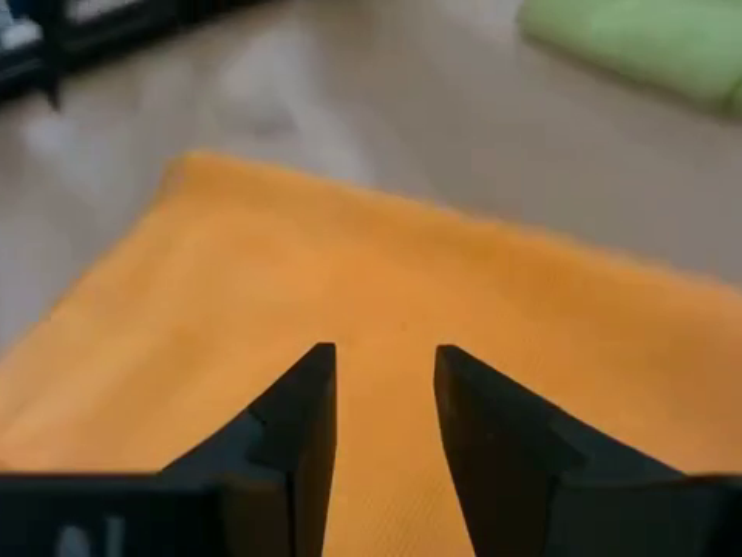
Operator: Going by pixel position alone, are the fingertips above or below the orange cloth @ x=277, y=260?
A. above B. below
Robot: B
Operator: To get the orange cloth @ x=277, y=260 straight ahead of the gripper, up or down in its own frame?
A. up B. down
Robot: B
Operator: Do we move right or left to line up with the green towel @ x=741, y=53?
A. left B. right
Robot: B
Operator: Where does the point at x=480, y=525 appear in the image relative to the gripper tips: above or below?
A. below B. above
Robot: A
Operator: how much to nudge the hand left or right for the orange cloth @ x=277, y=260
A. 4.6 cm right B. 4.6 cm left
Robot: B
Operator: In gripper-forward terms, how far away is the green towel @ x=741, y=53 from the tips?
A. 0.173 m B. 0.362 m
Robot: A
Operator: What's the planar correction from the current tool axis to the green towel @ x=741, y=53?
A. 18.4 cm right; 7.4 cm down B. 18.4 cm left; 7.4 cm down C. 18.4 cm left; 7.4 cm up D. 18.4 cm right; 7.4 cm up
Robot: D
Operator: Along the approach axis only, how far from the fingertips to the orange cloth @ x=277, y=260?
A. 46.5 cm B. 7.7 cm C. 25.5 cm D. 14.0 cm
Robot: D
